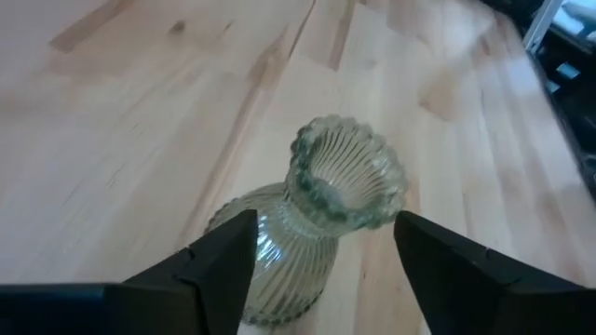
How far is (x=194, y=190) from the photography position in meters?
0.176

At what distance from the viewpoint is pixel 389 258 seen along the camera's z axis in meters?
0.210

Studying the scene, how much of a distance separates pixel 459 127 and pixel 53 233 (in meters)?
0.373

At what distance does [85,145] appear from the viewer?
0.163 meters

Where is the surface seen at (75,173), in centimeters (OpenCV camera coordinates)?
(-11.6, 0.2, 15.4)

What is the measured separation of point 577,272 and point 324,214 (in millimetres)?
349

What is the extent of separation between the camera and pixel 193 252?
72 millimetres

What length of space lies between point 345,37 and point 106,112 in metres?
0.263

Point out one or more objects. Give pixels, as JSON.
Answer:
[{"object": "clear ribbed glass holder", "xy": [317, 223]}]

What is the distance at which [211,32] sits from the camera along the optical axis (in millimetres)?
253

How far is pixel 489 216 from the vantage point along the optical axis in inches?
11.20

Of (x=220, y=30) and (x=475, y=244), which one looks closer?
(x=475, y=244)

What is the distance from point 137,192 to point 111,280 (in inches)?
1.81

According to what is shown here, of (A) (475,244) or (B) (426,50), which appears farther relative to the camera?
(B) (426,50)

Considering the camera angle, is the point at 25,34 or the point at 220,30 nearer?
the point at 25,34

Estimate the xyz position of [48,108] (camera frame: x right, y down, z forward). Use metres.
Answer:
(-0.139, -0.034, 0.165)

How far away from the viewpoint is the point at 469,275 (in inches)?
2.63

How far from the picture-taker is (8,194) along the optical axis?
0.138 metres
